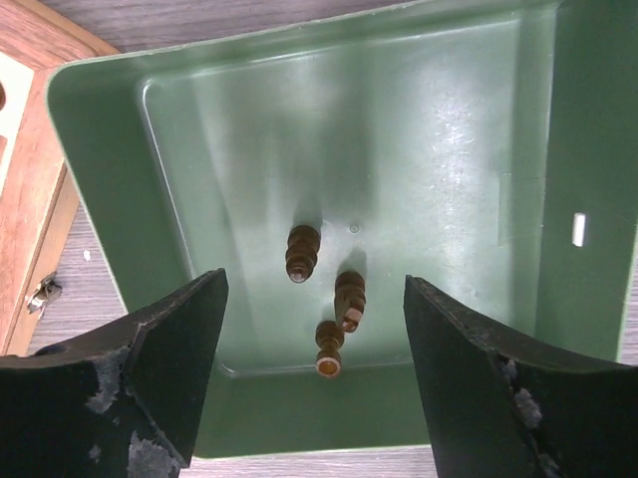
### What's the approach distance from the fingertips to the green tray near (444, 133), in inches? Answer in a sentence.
Moving straight along its axis, the tool tip reaches the level of the green tray near (444, 133) after 2.9 in.

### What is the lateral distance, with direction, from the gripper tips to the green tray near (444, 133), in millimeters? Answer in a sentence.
The left/right gap between the gripper fingers and the green tray near (444, 133) measures 61 mm to the right.

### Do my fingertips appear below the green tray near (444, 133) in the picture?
Yes.

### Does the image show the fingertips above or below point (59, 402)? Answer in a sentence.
The fingertips appear above point (59, 402) in the image.

